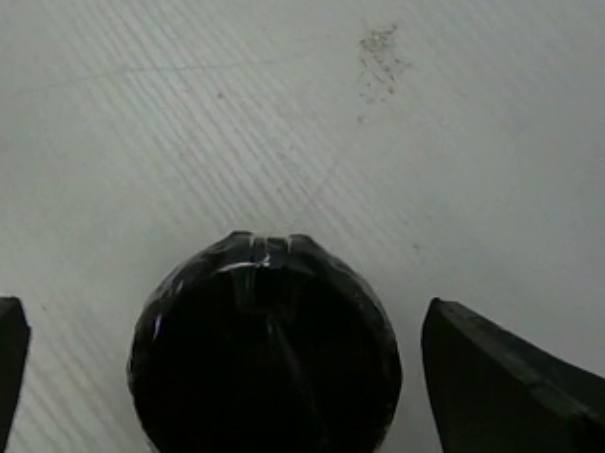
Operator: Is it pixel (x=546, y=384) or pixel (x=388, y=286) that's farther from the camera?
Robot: pixel (x=388, y=286)
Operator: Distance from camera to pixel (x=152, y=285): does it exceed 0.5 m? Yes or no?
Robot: No
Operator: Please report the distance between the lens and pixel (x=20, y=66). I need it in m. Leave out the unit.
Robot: 0.215
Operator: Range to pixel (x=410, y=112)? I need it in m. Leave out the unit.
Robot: 0.220
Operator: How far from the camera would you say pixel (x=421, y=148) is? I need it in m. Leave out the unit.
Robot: 0.220
